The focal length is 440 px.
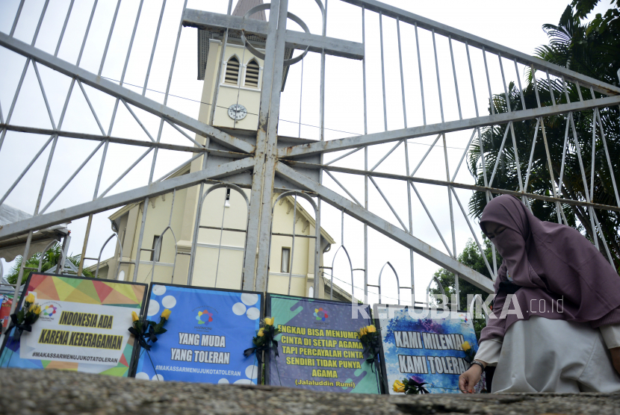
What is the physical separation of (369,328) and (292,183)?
1.63 meters

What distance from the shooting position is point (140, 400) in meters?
1.15

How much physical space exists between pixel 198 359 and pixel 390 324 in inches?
62.4

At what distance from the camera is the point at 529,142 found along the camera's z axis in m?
10.9

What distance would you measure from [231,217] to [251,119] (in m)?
4.76

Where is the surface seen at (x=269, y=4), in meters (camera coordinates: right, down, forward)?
(-0.45, -2.26, 4.87)

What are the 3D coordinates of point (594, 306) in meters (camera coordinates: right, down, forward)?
(1.76, 0.61, 2.70)

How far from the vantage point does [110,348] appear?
300 cm

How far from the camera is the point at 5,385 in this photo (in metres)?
1.06

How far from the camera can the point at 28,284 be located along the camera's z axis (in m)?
3.12

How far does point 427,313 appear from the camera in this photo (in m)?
3.84

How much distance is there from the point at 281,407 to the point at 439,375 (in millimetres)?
2629

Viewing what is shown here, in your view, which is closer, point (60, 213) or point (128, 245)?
point (60, 213)

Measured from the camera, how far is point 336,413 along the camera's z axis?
4.14 ft

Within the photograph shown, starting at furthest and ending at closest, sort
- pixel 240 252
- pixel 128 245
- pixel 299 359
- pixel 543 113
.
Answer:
1. pixel 128 245
2. pixel 240 252
3. pixel 543 113
4. pixel 299 359

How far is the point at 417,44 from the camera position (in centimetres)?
523

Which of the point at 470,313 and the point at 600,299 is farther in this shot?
the point at 470,313

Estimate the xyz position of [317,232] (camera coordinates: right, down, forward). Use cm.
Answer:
(8, 24, 420)

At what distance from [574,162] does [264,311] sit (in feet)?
32.7

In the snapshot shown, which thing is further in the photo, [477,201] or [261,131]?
[477,201]

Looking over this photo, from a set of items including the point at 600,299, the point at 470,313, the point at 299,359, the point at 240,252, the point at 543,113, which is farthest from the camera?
the point at 240,252

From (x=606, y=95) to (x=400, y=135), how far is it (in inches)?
115

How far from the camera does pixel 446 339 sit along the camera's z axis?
3.73 m
